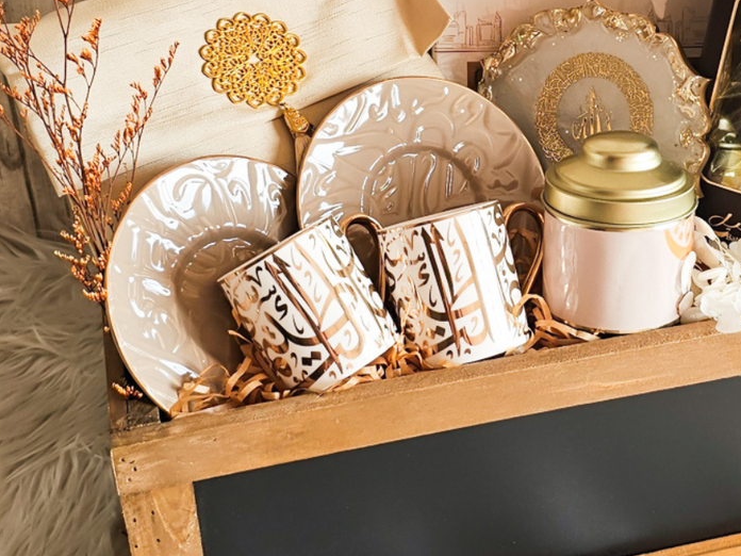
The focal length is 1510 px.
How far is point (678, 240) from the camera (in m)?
0.771
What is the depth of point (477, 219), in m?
0.764
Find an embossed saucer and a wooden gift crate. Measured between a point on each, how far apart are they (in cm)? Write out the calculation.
Embossed saucer: at (188, 266), depth ≈ 80.0 cm
Wooden gift crate: at (522, 487), depth ≈ 78.8 cm
Offset in the image plane ≈ 21.1 cm
Depth offset = 80.0 - 78.8 = 1.2 cm
Total distance = sqrt(offset in the image plane^2 + depth offset^2) = sqrt(21.1^2 + 1.2^2) = 21.1 cm
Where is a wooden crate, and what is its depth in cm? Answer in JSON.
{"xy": [489, 402], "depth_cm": 75.5}
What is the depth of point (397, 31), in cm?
85.2
